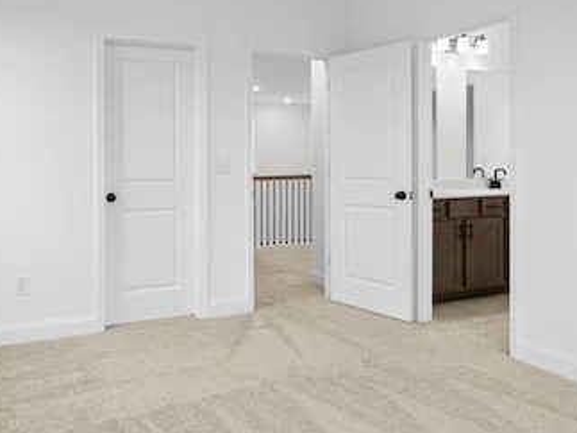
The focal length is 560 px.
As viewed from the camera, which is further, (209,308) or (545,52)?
(209,308)

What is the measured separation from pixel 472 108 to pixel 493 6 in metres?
2.44

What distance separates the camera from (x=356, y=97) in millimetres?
4478

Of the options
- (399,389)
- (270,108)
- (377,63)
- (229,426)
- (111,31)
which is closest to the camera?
(229,426)

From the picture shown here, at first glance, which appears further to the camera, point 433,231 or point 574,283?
point 433,231

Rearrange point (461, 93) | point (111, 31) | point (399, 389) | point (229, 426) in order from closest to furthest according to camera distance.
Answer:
point (229, 426), point (399, 389), point (111, 31), point (461, 93)

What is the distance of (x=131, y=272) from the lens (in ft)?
13.2

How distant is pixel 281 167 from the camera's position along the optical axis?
41.4 feet

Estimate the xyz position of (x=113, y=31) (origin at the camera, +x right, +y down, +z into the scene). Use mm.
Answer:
(-1216, -1286, 3641)

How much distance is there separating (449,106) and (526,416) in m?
3.48

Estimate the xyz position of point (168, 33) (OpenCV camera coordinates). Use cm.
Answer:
(-87, -133, 386)

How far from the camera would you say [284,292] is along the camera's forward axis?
16.8ft

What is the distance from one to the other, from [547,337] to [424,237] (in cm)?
110

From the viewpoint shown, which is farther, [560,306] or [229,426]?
[560,306]

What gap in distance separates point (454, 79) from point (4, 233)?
4368 mm

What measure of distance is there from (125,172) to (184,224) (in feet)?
1.98

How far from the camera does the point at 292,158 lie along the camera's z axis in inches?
500

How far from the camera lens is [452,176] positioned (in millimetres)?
5658

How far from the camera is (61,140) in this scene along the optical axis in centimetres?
353

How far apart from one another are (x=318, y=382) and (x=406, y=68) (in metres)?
2.30

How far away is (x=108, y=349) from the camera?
3.47m

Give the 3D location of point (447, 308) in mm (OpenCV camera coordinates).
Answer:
(1238, 710, 4747)

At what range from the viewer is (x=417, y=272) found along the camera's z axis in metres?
4.32
